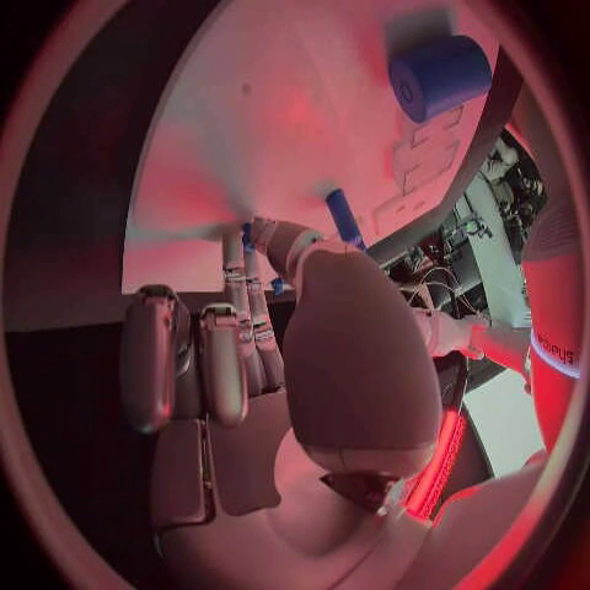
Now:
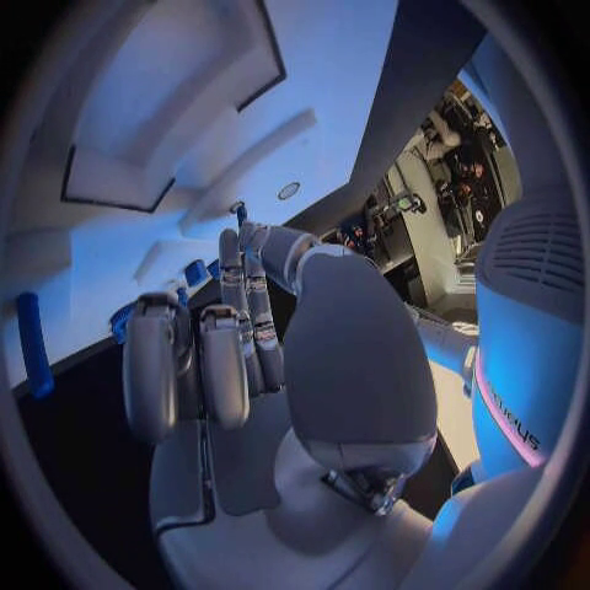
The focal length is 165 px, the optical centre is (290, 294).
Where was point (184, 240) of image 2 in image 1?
[369, 220]
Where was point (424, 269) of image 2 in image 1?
[492, 300]
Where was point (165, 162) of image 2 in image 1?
[416, 180]
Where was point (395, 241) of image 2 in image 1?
[463, 266]
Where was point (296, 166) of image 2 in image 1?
[427, 192]
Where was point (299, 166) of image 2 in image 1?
[427, 192]
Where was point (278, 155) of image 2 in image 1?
[425, 186]
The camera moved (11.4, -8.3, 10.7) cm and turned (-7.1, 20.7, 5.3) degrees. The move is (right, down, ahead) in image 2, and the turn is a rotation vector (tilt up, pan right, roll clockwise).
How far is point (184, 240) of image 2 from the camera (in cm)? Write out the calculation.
Same point in image 1: (369, 220)
Lens distortion: too large to triangulate
Depth by eye ≈ 12.1 cm
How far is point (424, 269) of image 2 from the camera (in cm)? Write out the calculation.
Same point in image 1: (492, 300)
Lens distortion: too large to triangulate
Depth by eye ≈ 224.6 cm
